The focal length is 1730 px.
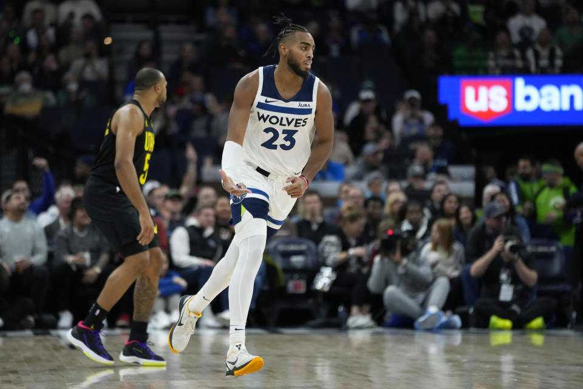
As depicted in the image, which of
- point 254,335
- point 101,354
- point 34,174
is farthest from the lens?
point 34,174

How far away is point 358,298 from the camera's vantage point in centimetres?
1853

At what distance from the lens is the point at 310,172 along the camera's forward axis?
34.7 ft

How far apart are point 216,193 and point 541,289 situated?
18.2 ft

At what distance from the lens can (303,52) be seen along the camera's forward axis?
408 inches

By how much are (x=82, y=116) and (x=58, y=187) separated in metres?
3.05

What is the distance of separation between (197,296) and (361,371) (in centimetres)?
119

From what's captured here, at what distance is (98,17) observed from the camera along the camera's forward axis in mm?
30094

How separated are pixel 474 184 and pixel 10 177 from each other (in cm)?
646

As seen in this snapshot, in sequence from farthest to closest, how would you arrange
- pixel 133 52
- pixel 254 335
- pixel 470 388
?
pixel 133 52, pixel 254 335, pixel 470 388

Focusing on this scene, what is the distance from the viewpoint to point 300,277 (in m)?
19.2

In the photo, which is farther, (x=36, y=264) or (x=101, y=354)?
(x=36, y=264)

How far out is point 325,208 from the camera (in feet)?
76.7

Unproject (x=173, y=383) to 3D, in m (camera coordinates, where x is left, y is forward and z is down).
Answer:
(0.67, 9.84, 1.08)

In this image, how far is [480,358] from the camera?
12312 mm

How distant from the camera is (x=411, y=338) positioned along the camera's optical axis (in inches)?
599

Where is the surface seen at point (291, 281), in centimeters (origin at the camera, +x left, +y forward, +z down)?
(0, 1914, 96)

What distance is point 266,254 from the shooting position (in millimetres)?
19187

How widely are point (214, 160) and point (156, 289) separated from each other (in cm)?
1245

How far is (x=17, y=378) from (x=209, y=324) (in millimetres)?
7924

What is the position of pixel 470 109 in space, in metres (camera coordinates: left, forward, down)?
(-2.75, 26.50, -1.31)

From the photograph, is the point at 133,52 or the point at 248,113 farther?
the point at 133,52

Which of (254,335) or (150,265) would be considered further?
(254,335)
